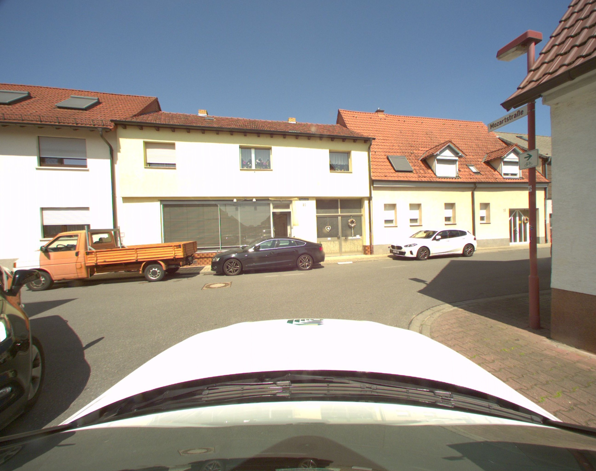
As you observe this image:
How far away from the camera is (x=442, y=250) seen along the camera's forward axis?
35.4 feet

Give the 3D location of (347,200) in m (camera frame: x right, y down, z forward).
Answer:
(2.61, -1.92, 12.88)

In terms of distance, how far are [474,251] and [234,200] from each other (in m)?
12.3

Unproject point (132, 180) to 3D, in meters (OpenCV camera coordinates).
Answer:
(-7.68, -2.38, 10.08)

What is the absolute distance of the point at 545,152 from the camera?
2.99m

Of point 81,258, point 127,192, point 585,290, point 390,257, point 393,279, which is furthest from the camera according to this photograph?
point 390,257

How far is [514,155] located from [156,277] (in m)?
9.89

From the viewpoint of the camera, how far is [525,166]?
11.1ft

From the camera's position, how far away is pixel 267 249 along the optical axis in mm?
8698

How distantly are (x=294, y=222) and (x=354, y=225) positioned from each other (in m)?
3.64

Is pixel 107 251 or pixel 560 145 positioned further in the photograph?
pixel 107 251

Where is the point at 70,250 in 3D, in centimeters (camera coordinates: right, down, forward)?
(-756, 53, 728)

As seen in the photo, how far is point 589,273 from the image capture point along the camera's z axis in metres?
2.66

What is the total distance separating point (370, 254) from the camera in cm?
1274

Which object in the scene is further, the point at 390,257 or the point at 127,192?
the point at 390,257

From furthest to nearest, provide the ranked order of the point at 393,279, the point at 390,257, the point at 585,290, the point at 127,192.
the point at 390,257 > the point at 127,192 > the point at 393,279 > the point at 585,290

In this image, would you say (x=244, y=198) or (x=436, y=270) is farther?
(x=244, y=198)

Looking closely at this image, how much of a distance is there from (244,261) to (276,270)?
1.47m

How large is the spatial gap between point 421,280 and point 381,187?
25.2ft

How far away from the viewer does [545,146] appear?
9.80 ft

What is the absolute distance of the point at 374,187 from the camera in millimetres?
12736

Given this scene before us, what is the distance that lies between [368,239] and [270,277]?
7.28 metres

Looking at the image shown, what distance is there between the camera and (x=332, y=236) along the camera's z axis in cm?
1262
